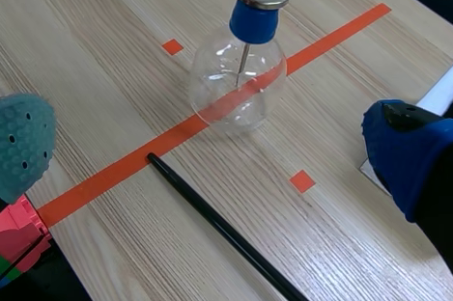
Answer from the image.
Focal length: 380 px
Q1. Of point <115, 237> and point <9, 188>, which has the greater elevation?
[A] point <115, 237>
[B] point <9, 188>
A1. B

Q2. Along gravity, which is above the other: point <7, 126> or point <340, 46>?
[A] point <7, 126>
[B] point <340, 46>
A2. A

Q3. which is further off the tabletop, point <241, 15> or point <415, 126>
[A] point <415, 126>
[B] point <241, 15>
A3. A

